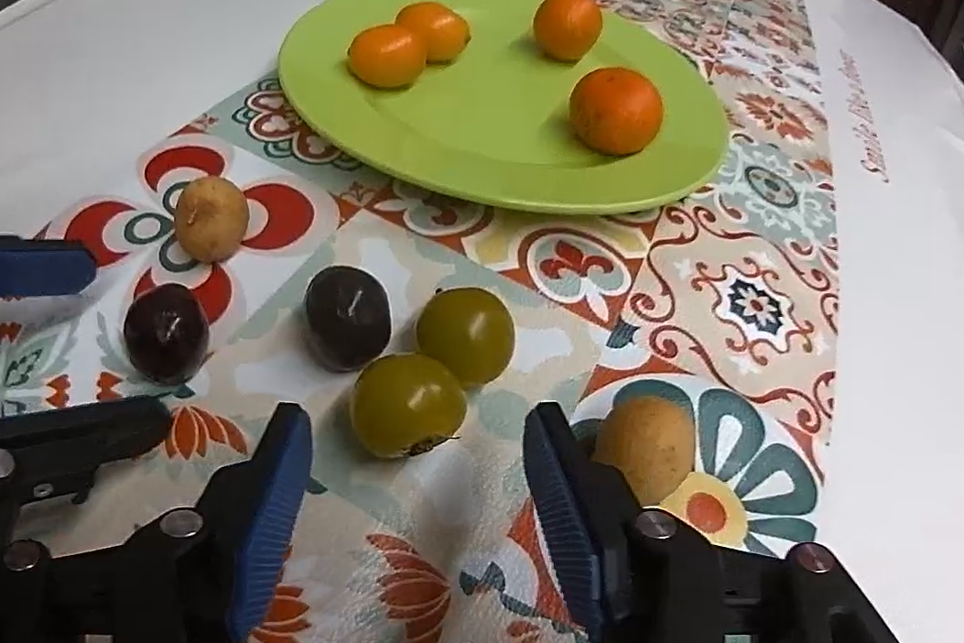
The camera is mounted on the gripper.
Measured across, the green fruit near (406, 403) comes to 2.8 cm.
The green fruit near (406, 403) sits 13.0 cm from the camera.
